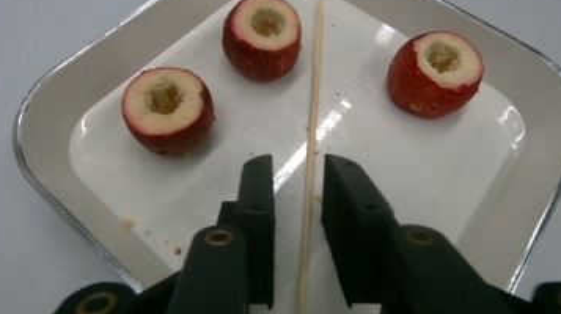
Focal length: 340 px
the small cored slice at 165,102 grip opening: 1.1 in
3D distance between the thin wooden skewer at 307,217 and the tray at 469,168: 2.5 in
